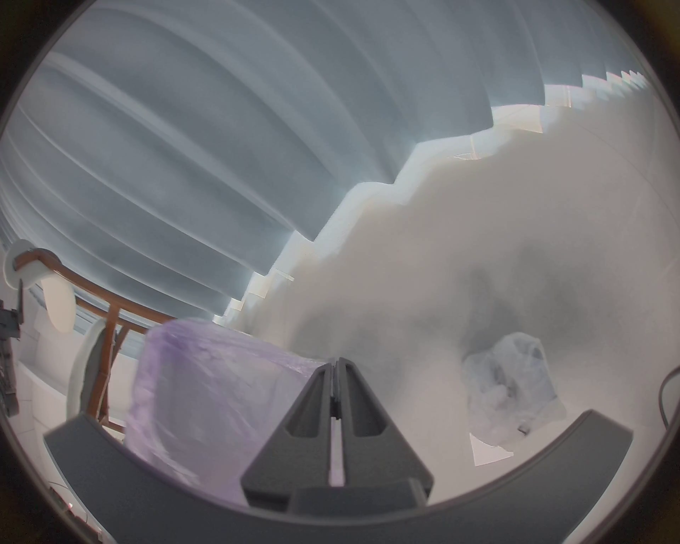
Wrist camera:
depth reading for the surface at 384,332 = 25.7 centimeters
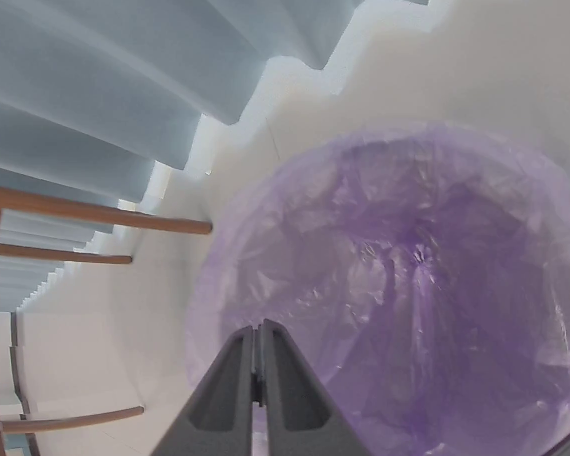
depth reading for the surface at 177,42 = 30.4 centimeters
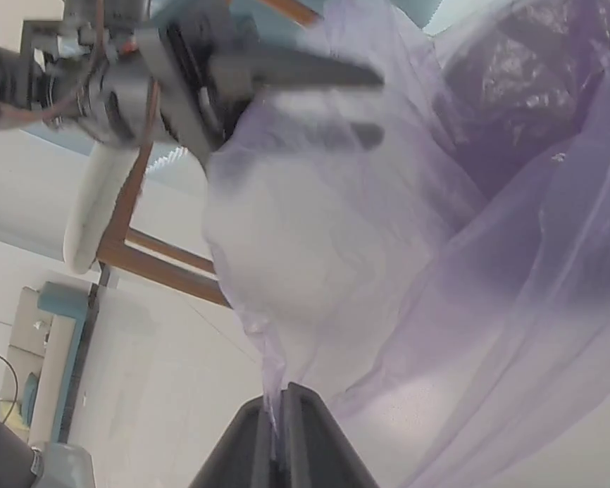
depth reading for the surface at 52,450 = 32.6 centimeters
